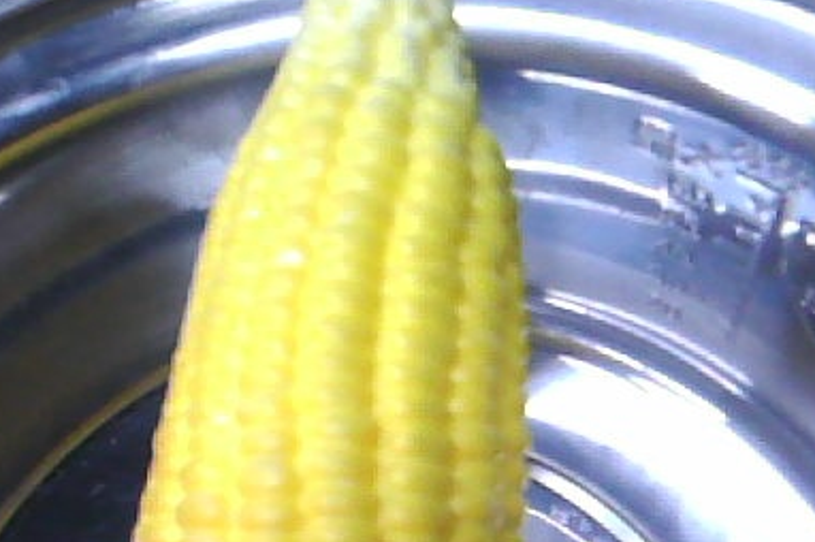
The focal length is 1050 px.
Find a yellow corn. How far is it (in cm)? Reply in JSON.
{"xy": [336, 483], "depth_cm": 10.0}
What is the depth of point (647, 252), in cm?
17.8
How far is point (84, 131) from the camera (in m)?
0.177
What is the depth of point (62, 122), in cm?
17.6
